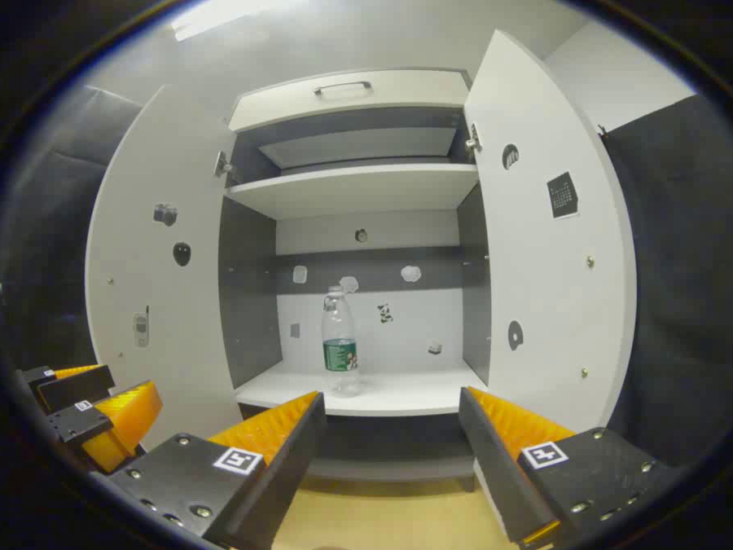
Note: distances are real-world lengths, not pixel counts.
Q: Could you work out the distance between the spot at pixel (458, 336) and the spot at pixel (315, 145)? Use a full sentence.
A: The straight-line distance between the spot at pixel (458, 336) and the spot at pixel (315, 145) is 67.1 cm.
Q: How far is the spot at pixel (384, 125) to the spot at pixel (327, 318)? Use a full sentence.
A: Going straight from the spot at pixel (384, 125) to the spot at pixel (327, 318) covers 48.1 cm.
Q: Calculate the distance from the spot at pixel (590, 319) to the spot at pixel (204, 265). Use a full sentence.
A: Measured in 3D, the distance from the spot at pixel (590, 319) to the spot at pixel (204, 265) is 50.9 cm.
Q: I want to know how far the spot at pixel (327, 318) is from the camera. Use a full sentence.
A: The spot at pixel (327, 318) has a depth from the camera of 48.4 cm.
